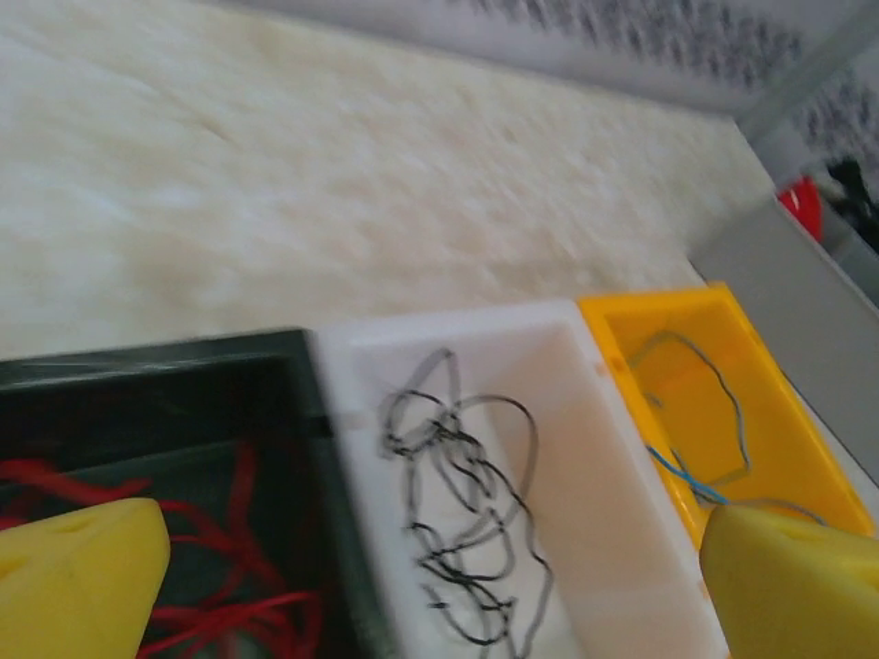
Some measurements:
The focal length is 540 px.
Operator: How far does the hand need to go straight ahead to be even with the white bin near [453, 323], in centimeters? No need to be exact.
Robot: 12
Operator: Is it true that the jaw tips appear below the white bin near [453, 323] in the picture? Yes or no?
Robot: yes
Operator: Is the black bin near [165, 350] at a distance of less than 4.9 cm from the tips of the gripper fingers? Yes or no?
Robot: no
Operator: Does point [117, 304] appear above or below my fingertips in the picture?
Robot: above
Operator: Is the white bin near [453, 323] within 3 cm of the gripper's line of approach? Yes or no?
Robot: yes
